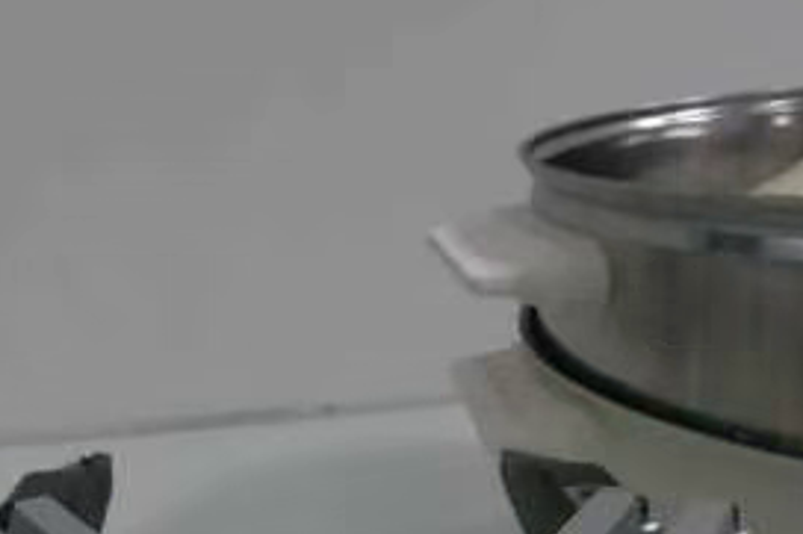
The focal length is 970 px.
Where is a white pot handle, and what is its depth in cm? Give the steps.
Position in the image: (509, 255)
Endpoints: (441, 255), (603, 255)
Size in the image = 603 - 441 = 162 px
True size ≈ 5.8 cm
Depth = focal length · true size / size in the image = 970 · 5.8 / 162 = 34.7 cm
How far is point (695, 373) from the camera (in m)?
0.29
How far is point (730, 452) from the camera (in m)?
0.28
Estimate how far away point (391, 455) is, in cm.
63.5
